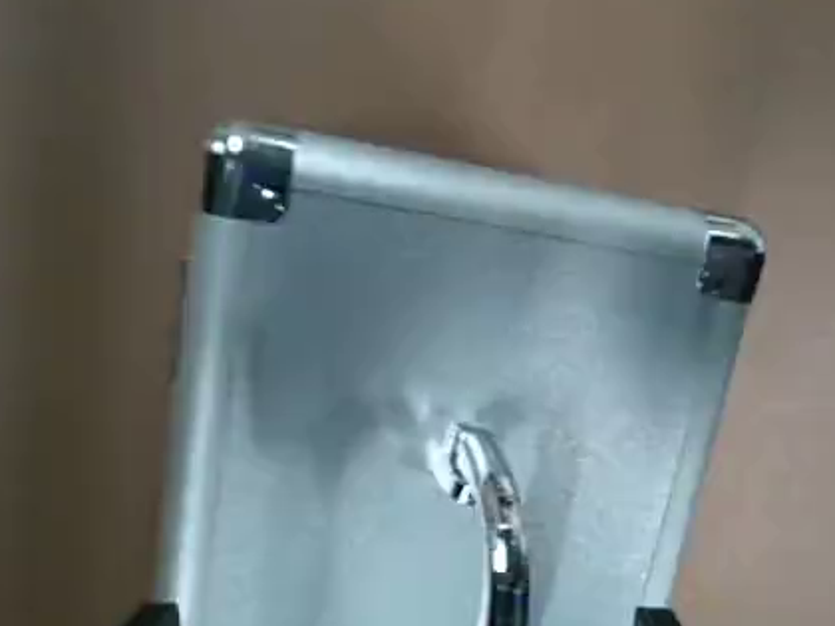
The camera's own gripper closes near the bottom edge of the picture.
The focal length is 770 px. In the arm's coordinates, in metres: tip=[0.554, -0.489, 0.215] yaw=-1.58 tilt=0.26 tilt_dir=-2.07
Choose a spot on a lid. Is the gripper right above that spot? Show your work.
Lid: at (450, 458)
Going straight down, the gripper lands at: (379, 508)
Offset right in the picture: about 0.019 m
Offset up in the picture: about 0.014 m
Picture right, in the arm's axes = (cos(yaw), sin(yaw)) = (cos(-1.58), sin(-1.58)) = (-0.009, -1.000)
Picture up, in the arm's axes = (-sin(yaw), cos(yaw)) = (1.000, -0.009)
Move = offset right * picture right + offset up * picture up = 0.019 * (-0.009, -1.000) + 0.014 * (1.000, -0.009) = (0.014, -0.019) m
New position = tip + move = (0.554, -0.489) + (0.014, -0.019) = (0.568, -0.508) m
Length of the move = sqrt(0.014^2 + (-0.019)^2) = 0.024 m
Lined up (within 0.02 m)? 0.024 >= 0.02, so no
